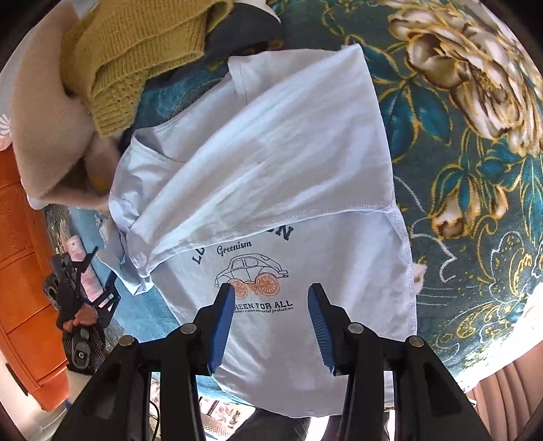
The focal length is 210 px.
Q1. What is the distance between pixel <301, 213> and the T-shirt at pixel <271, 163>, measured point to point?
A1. Roughly 5.1 centimetres

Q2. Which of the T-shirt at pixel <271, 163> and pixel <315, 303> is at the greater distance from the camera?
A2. The T-shirt at pixel <271, 163>

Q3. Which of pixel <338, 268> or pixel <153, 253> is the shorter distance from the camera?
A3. Pixel <338, 268>

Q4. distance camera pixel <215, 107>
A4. Roughly 19.0 centimetres

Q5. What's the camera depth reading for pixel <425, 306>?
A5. Roughly 16.7 centimetres

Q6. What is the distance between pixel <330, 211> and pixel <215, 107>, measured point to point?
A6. Roughly 15.2 centimetres

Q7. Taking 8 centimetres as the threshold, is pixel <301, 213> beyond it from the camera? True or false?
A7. True

